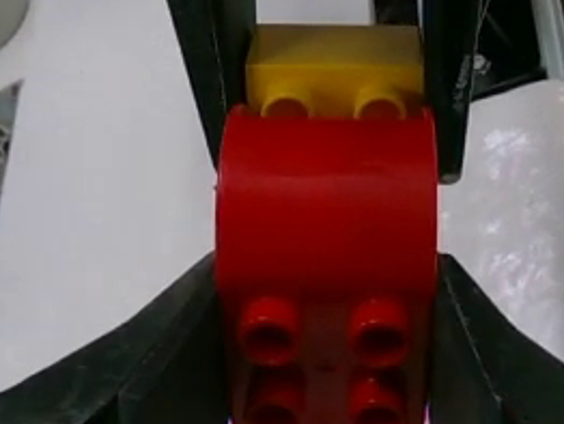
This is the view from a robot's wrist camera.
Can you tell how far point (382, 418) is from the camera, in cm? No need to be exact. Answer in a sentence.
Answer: The distance between the lens and point (382, 418) is 14 cm.
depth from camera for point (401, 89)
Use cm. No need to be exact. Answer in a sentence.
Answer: From where the picture was taken, point (401, 89) is about 14 cm away.
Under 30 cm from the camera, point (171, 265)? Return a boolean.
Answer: False
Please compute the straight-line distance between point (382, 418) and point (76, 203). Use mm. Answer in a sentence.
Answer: The segment joining point (382, 418) and point (76, 203) has a length of 580 mm.
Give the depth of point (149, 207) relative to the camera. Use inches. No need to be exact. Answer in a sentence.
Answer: Along the camera's viewing axis, point (149, 207) is 25 in out.
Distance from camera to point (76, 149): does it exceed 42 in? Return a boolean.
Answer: False
